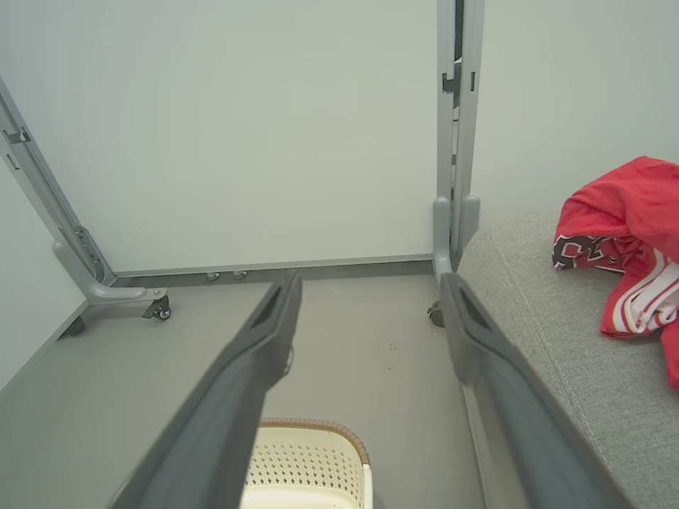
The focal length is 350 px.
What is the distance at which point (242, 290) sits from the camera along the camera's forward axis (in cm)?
102.1

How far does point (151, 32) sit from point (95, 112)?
0.783 ft

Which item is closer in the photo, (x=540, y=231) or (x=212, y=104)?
(x=540, y=231)

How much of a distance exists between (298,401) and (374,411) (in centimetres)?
15.1

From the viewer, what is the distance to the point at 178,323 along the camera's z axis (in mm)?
940

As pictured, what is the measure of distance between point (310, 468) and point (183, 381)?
401 mm

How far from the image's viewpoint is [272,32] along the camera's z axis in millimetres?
673

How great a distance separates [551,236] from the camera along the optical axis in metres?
0.42

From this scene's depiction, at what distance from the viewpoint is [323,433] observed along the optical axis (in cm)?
47.2

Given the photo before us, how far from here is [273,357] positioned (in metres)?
0.09

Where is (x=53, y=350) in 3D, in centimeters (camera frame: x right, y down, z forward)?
(-75.9, 25.5, 93.2)

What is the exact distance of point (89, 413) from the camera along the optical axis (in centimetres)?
74.1

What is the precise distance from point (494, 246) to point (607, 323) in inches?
7.74

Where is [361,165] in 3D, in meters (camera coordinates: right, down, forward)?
(0.050, -0.203, 0.795)

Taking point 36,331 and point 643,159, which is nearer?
point 643,159

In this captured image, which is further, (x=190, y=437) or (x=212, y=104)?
(x=212, y=104)

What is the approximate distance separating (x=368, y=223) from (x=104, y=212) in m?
0.70

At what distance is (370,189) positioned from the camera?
2.707 feet

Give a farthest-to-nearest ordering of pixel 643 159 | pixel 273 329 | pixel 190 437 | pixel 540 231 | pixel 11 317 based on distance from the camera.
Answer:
pixel 11 317 > pixel 540 231 > pixel 643 159 > pixel 273 329 > pixel 190 437

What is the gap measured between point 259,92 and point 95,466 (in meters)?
0.79

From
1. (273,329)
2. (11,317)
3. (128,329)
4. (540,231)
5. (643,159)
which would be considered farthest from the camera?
(128,329)

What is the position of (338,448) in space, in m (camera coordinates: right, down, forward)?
(-0.001, 0.268, 0.476)

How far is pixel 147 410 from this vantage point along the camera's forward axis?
0.73 meters
